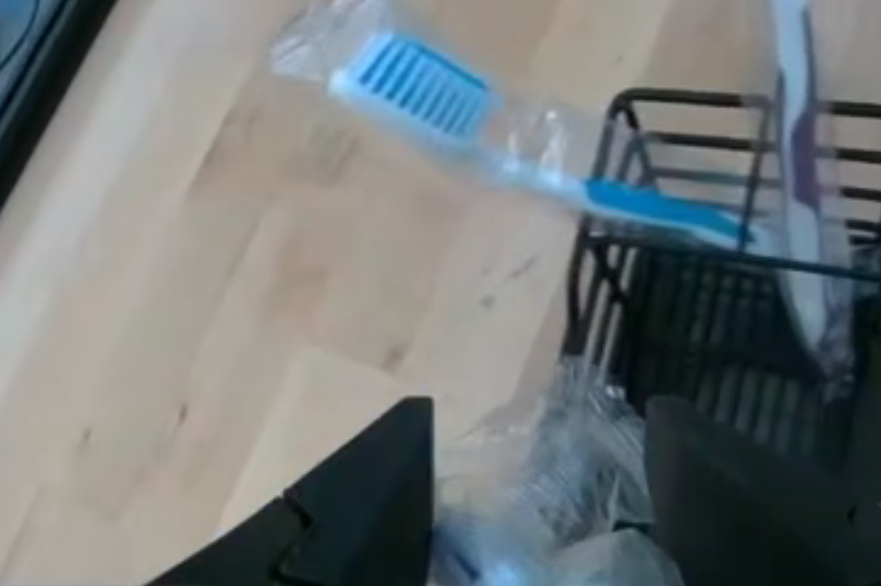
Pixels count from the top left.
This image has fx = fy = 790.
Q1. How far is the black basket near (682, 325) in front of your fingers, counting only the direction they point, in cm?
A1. 15.6

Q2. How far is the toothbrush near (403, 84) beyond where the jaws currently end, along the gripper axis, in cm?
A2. 4.6

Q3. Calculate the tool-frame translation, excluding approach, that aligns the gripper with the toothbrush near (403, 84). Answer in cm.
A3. left: 2.1 and up: 4.1

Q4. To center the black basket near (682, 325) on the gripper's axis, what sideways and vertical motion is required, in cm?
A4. right: 6.5 and down: 5.1

